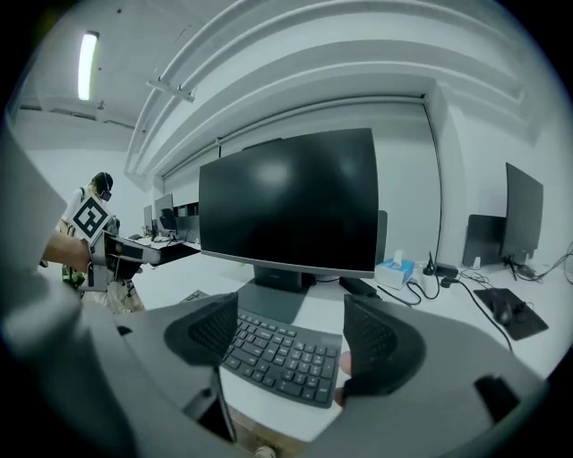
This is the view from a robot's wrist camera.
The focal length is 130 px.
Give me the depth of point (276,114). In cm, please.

Approximately 90 centimeters.

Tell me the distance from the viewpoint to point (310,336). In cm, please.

Approximately 22 centimeters.

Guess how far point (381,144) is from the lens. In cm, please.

Approximately 67 centimeters.

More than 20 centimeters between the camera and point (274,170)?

Yes.

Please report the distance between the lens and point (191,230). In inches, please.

Approximately 42 inches.

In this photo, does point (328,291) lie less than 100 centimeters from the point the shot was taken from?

Yes.

